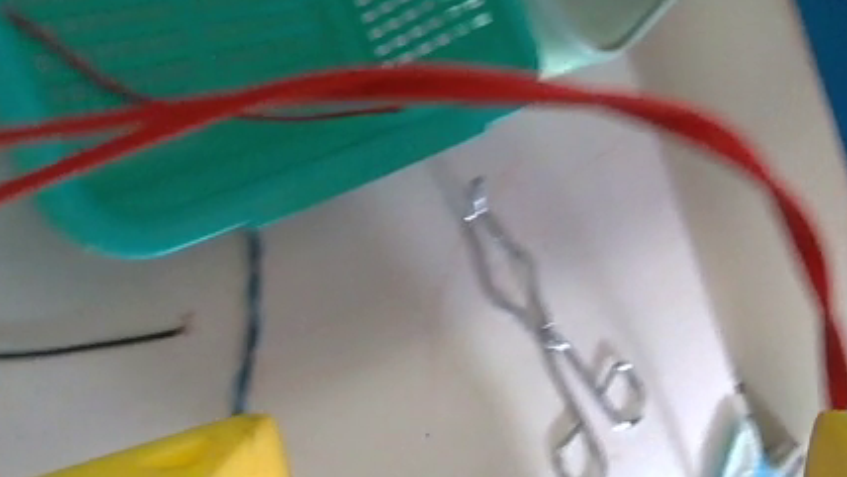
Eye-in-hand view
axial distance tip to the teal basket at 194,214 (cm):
16.4
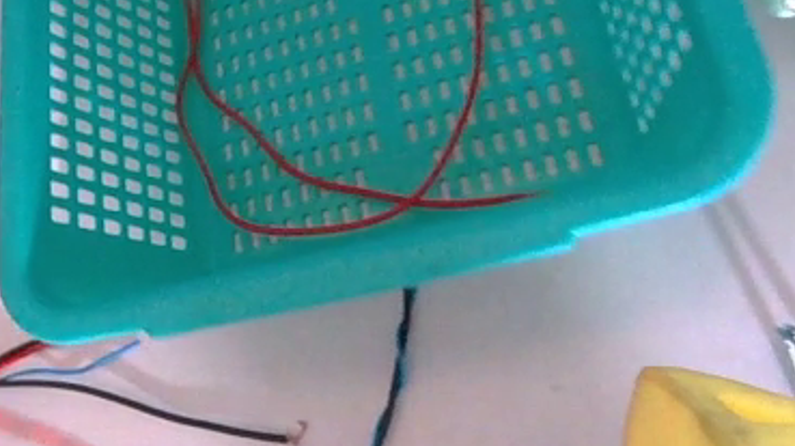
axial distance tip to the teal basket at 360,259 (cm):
14.0
